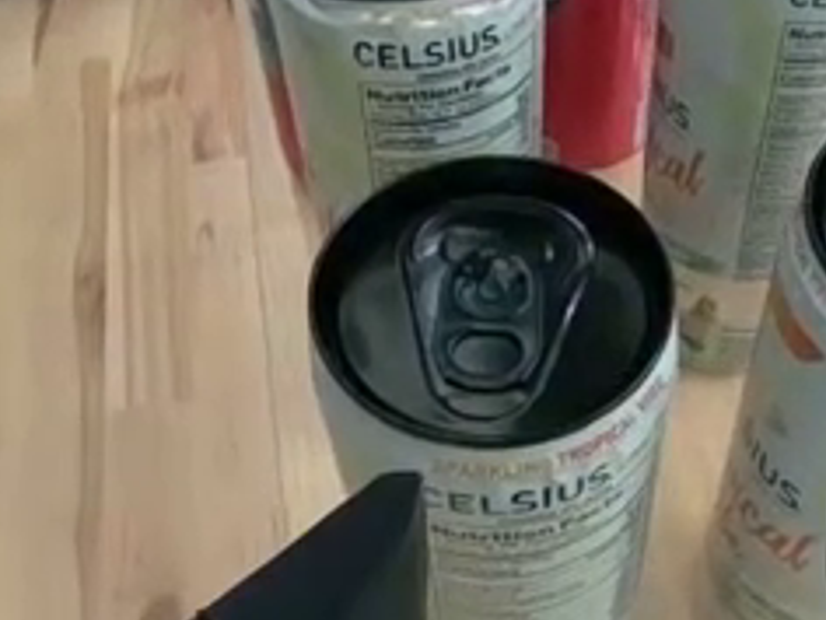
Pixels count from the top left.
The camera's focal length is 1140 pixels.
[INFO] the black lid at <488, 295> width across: 0.053 m
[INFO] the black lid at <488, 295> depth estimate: 0.169 m
